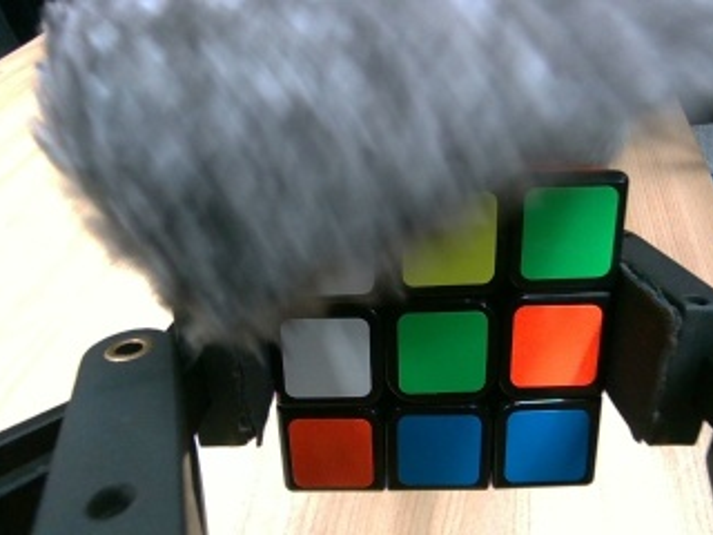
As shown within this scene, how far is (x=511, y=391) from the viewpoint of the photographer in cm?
8.9

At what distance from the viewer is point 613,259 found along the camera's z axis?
8.1 cm

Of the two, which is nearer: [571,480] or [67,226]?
[571,480]

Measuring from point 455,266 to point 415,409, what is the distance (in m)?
0.029

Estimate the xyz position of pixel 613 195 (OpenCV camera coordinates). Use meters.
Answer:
(0.044, -0.012, 0.078)

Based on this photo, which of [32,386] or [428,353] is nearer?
[428,353]

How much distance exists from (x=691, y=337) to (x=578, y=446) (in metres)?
0.033

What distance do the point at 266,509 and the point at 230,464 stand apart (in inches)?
0.92

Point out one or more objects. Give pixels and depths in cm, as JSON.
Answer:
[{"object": "colour cube", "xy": [448, 377], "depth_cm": 8.8}]

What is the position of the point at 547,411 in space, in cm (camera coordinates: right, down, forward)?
(3.6, 2.7, 8.8)

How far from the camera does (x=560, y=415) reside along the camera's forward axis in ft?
0.289

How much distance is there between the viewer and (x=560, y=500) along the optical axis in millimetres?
167

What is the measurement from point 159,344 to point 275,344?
0.79 inches

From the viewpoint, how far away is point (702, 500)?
161 millimetres

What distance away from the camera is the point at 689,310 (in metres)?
0.067

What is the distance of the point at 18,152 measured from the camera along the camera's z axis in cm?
36.3

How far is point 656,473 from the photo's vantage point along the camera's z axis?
16.9 cm

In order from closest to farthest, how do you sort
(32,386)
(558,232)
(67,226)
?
(558,232), (32,386), (67,226)
